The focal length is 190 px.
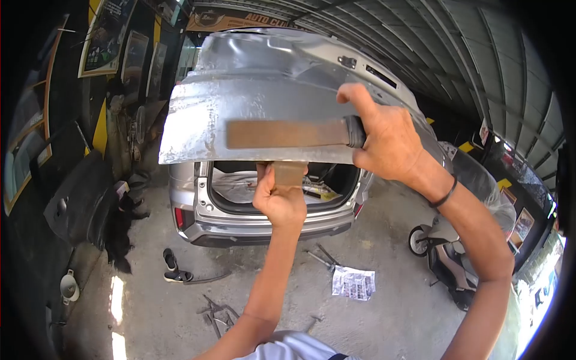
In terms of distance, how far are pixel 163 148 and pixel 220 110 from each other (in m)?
0.100

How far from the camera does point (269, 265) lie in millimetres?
295

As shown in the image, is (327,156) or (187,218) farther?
(187,218)

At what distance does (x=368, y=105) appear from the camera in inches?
5.85

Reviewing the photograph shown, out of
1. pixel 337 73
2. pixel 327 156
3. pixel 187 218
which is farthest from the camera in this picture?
pixel 187 218

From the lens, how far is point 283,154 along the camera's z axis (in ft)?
0.848

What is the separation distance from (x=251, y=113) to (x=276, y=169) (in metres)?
0.093

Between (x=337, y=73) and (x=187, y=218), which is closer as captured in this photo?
(x=337, y=73)

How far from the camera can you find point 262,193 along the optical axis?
0.870 ft

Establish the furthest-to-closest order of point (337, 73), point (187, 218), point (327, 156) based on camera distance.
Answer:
point (187, 218)
point (337, 73)
point (327, 156)

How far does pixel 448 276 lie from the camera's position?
1807 mm

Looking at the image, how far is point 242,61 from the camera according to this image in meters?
0.345

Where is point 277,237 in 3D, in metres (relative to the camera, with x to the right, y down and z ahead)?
(-0.016, 0.074, 0.283)

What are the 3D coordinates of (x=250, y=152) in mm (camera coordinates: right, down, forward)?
(-51, -51, 246)

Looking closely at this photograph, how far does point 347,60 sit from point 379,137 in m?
0.479

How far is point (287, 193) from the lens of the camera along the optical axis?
30.4 centimetres

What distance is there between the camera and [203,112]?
23.7 cm

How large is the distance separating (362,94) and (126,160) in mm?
2959

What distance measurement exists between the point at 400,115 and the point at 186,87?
0.977ft

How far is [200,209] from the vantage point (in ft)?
3.441

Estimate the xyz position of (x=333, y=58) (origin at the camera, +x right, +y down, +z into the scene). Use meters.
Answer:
(0.142, -0.413, 0.459)

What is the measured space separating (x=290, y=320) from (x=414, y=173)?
1524mm

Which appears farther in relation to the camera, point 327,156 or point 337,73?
point 337,73
